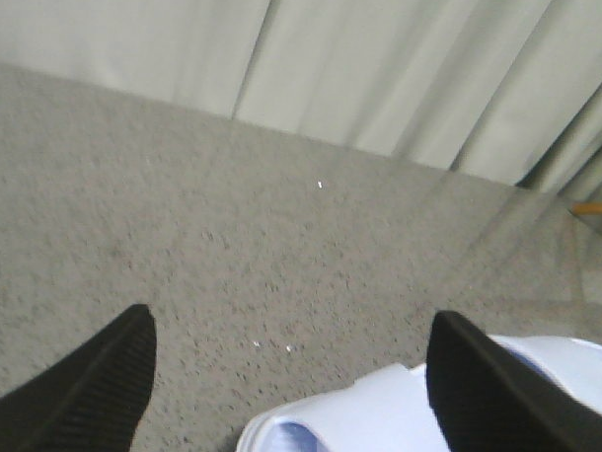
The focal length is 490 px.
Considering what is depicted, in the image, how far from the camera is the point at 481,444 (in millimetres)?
93

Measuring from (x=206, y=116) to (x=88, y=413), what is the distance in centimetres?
49.1

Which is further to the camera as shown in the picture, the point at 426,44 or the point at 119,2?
the point at 426,44

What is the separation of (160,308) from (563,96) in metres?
0.721

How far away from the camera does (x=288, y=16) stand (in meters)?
0.497

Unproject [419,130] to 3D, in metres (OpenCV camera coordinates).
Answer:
(0.175, -0.141, 0.715)

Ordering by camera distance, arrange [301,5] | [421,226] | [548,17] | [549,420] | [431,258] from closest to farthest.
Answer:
1. [549,420]
2. [301,5]
3. [431,258]
4. [421,226]
5. [548,17]

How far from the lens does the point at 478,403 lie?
93 mm

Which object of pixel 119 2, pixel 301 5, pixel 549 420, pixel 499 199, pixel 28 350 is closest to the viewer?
pixel 549 420

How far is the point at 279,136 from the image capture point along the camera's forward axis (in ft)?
1.930

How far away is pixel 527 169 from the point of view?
0.887 metres

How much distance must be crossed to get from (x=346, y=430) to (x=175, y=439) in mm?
91

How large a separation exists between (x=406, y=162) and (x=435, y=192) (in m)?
0.069

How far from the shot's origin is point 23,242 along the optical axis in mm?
310

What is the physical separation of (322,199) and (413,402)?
0.896 ft

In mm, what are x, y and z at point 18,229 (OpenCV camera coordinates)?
(-182, 2, 315)

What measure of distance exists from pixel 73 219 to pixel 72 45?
210 millimetres

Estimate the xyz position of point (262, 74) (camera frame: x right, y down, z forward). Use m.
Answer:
(-0.043, -0.169, 0.535)

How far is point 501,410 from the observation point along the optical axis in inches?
3.33

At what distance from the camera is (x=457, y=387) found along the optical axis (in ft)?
0.335

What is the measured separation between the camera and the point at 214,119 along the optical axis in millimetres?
543

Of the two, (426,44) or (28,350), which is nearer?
(28,350)

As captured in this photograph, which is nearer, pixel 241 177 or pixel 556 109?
pixel 241 177
